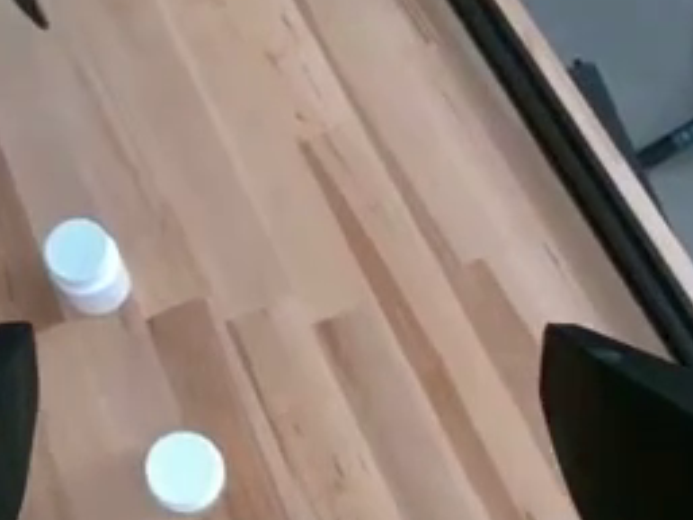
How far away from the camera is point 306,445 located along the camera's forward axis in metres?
0.51

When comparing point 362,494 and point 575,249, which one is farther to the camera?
point 575,249

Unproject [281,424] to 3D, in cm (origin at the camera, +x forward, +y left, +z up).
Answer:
(51.3, 3.9, -9.4)

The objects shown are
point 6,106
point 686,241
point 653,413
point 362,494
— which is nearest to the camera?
point 653,413

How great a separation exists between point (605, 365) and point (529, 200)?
481mm

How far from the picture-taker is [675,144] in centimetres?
151.4

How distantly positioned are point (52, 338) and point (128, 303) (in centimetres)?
5.0

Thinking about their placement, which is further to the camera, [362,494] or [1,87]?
[1,87]

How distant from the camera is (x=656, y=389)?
0.302 feet

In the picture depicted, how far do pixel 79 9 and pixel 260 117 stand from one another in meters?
0.15

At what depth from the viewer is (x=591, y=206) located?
562 mm

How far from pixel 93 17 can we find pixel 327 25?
16.3 cm

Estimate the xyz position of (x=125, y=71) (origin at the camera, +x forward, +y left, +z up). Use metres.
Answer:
(0.572, 0.150, 0.128)

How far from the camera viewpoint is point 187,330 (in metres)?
0.52

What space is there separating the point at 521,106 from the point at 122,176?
0.26m

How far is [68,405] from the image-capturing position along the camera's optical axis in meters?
0.50

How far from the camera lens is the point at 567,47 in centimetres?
160.5

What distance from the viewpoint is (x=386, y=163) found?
56.9cm

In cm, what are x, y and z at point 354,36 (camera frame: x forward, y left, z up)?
(59.6, -0.4, 15.3)

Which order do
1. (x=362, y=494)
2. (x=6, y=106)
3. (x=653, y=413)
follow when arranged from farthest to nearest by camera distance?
(x=6, y=106), (x=362, y=494), (x=653, y=413)

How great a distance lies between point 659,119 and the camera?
1576 mm

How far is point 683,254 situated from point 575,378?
1.595ft

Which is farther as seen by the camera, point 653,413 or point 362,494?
point 362,494
